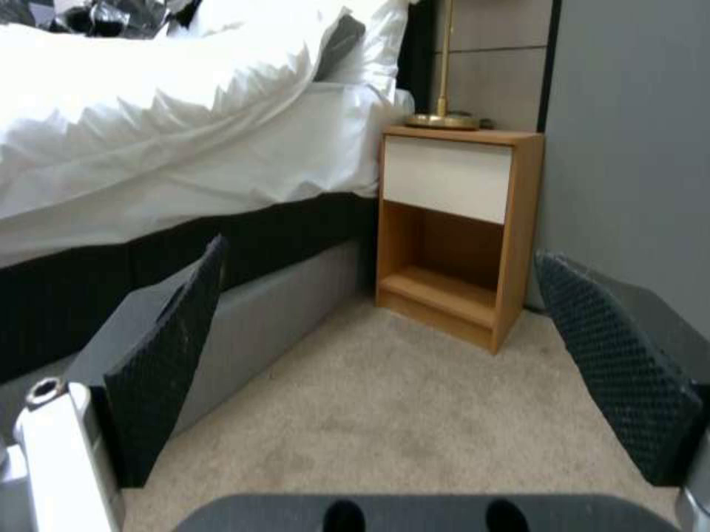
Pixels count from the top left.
| estimated depth of the spot at pixel (x=464, y=479) | 59.2 centimetres |
| depth of the spot at pixel (x=274, y=115) | 73.4 centimetres |
| depth to the spot at pixel (x=466, y=180) | 89.6 centimetres |
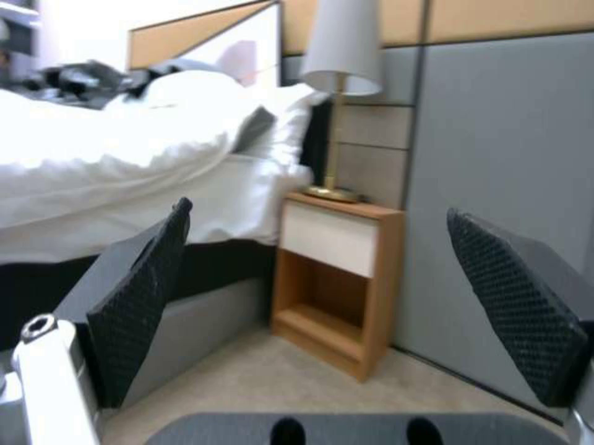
| estimated depth of the spot at pixel (x=289, y=259) | 120.1 centimetres |
| depth of the spot at pixel (x=346, y=220) | 97.4 centimetres |
| depth to the spot at pixel (x=141, y=34) | 209.0 centimetres |
